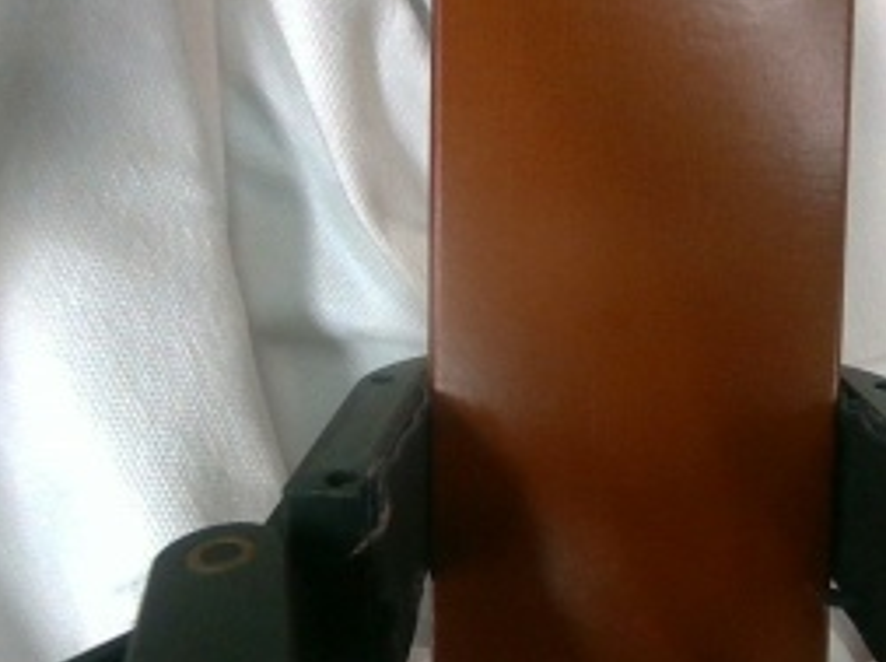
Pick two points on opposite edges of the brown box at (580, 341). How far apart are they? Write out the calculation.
True size ≈ 4.8 cm
Edges: (432, 340), (834, 344)
Size in pixels = √((834 - 432)² + (344 - 340)²) = 402 px
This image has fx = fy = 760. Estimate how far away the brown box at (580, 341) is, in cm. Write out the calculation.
Depth = focal length · true size / size in pixels = 760 · 4.8 / 402 = 9.1 cm
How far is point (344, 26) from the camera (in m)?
0.133
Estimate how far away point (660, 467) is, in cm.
9.2
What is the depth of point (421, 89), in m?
0.139
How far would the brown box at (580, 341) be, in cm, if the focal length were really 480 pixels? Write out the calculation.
Depth = focal length · true size / size in pixels = 480 · 4.8 / 402 = 5.7 cm
